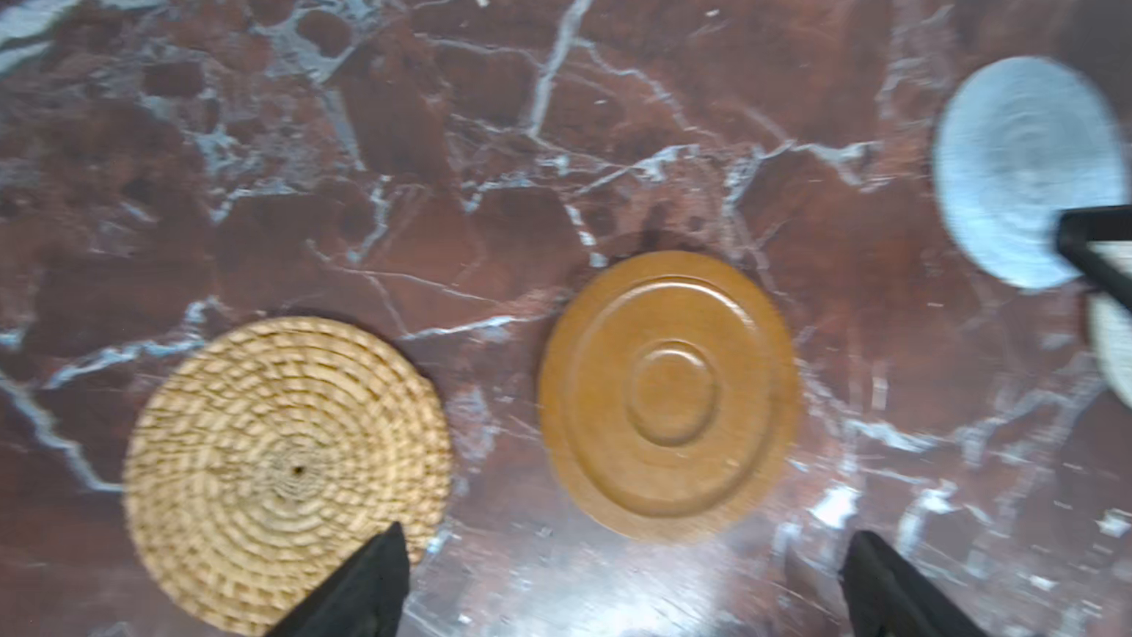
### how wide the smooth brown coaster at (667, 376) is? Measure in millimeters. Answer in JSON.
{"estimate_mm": 108}

